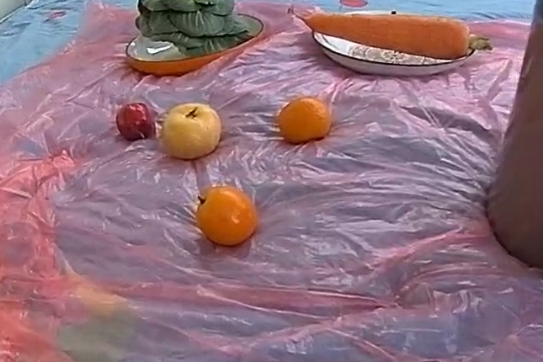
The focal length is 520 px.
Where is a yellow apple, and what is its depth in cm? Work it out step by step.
Pixel: (191, 130)
Edges: (159, 132), (221, 132)
Span in the image = 221 - 159 = 62 px
Physical span ≈ 5.4 cm
Distance = focal length · physical span / span in the image = 520 · 5.4 / 62 = 45.3 cm
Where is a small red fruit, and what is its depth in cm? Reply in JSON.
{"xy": [136, 121], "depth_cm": 46.2}
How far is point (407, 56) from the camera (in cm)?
55.2
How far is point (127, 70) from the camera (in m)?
0.585
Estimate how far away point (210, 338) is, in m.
0.295
